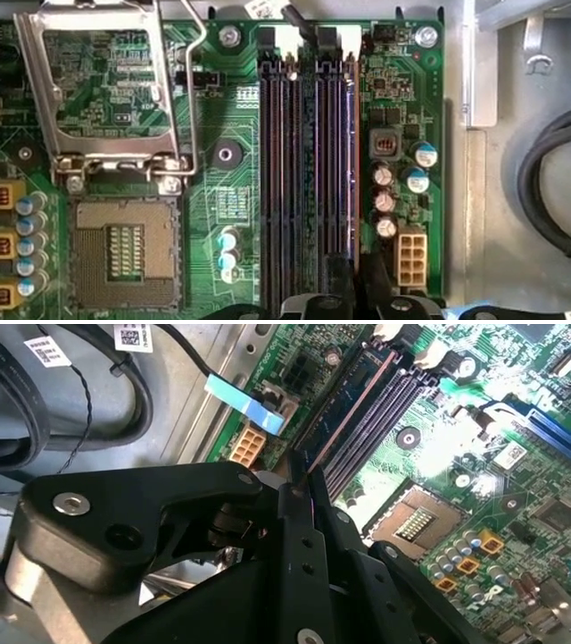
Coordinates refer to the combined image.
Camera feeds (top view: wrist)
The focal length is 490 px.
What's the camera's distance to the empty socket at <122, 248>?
About 182 millimeters.
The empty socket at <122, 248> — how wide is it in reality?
About 40 millimeters.
